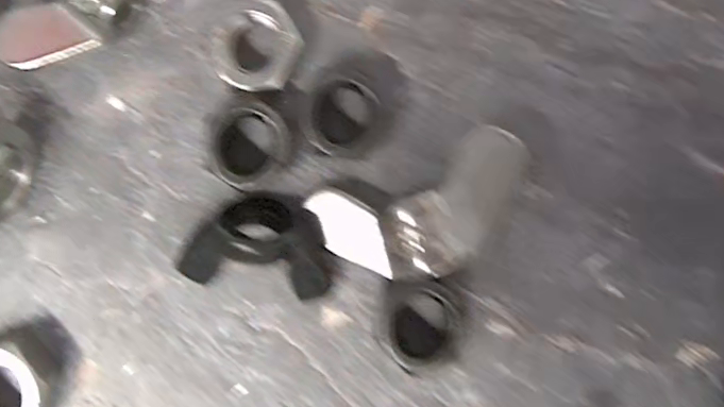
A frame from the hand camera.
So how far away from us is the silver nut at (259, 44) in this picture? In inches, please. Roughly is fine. 7
